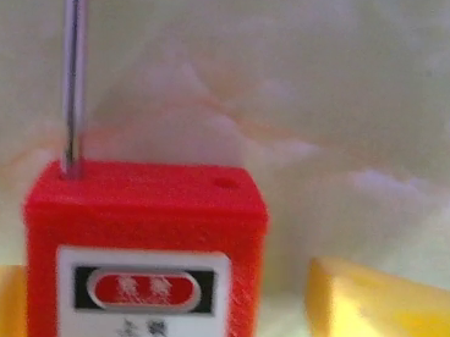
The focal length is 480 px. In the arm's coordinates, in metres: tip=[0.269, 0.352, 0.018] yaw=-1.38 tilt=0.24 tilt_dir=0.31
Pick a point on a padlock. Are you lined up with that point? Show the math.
Padlock: pixel (146, 252)
Where the gripper would land: (167, 286)
Error right in the picture: about -0.003 m
Error up in the picture: about 0.017 m
Picture right, in the arm's axes = (cos(yaw), sin(yaw)) = (cos(-1.38), sin(-1.38)) = (0.190, -0.982)
Picture up, in the arm's axes = (-sin(yaw), cos(yaw)) = (0.982, 0.190)
Move = error right * picture right + error up * picture up = -0.003 * (0.190, -0.982) + 0.017 * (0.982, 0.190) = (0.016, 0.006) m
Target = tip + move = (0.269, 0.352) + (0.016, 0.006) = (0.285, 0.358) m
Distance to move = sqrt(0.016^2 + 0.006^2) = 0.017 m
Lined up (within 0.02 m)? 0.017 < 0.02, so yes
